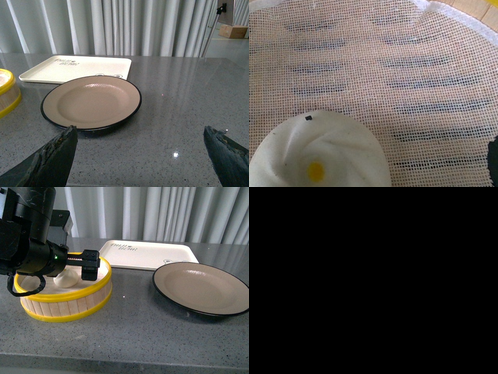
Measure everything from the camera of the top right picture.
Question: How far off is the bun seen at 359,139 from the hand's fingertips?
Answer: 1.5 centimeters.

